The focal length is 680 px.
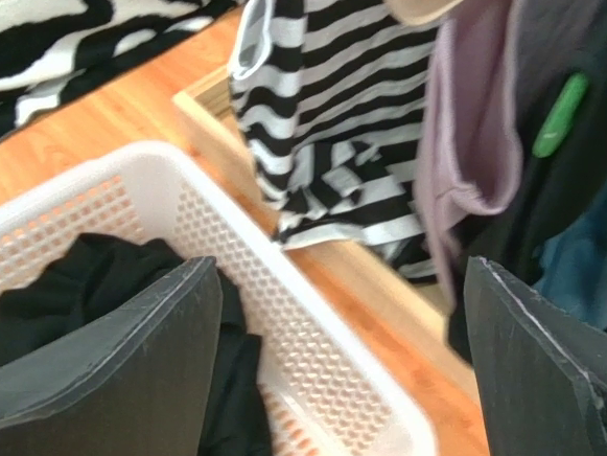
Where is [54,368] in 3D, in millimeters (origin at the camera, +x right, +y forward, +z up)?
(-32, 89, -18)

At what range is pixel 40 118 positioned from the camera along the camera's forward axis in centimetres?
70.9

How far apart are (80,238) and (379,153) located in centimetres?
27.2

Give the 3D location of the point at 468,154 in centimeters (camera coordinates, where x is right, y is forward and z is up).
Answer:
(9.3, 37.0, 4.1)

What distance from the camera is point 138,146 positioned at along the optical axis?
557mm

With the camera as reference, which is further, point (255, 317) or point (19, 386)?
point (255, 317)

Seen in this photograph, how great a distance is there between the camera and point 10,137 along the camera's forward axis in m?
0.694

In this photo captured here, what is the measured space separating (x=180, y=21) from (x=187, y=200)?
307 mm

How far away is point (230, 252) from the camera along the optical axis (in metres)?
0.541

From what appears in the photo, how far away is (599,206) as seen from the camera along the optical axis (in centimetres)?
48.1

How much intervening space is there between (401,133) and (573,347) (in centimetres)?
54.6

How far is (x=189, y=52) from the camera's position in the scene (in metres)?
0.770

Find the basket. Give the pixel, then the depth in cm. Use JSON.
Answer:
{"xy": [376, 417], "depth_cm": 47.4}

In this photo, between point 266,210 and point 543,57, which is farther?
point 266,210

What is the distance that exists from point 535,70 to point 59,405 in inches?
12.02

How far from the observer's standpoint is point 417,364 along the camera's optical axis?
57.5 cm

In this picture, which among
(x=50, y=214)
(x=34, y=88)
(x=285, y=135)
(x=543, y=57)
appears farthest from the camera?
(x=34, y=88)

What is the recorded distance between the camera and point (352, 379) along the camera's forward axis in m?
0.479
